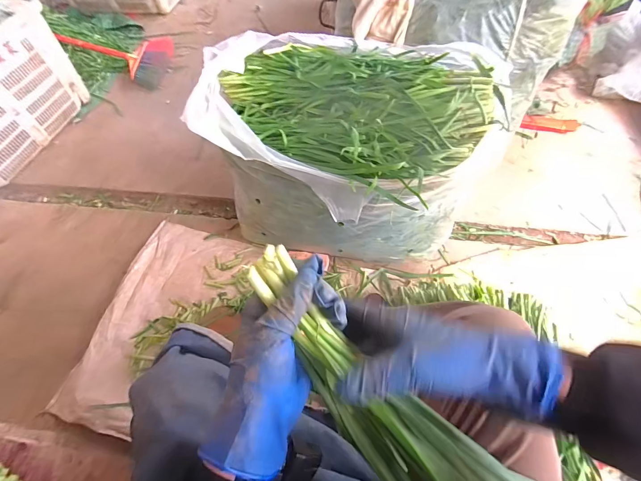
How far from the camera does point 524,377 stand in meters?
0.206

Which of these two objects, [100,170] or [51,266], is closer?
[51,266]

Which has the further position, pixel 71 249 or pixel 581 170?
pixel 581 170

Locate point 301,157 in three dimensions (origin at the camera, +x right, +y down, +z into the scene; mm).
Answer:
(-38, -167, 623)

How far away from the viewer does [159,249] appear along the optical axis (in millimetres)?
941

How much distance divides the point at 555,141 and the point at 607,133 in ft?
0.822

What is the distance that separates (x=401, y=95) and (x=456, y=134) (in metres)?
0.129

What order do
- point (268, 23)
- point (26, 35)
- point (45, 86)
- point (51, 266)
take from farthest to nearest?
point (268, 23) > point (45, 86) > point (26, 35) > point (51, 266)

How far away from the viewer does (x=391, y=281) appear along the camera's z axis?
88.2 centimetres

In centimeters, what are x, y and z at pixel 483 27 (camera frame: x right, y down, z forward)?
(43.3, -56.2, 81.6)

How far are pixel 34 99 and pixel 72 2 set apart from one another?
1112 mm

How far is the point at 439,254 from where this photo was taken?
93.4 cm

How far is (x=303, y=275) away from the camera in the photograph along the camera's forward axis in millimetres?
246

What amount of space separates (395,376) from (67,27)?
218.0cm

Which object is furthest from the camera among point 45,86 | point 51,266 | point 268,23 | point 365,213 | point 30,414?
point 268,23

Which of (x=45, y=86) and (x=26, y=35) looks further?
(x=45, y=86)

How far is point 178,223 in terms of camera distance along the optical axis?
0.992 meters

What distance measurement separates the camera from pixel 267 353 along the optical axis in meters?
0.224

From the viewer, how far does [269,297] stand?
0.821ft

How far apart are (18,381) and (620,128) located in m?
2.279

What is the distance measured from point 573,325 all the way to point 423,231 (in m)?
0.743

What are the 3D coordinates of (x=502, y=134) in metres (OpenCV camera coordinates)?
(0.610, -0.353, 1.032)

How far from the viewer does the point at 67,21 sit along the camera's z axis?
5.066ft
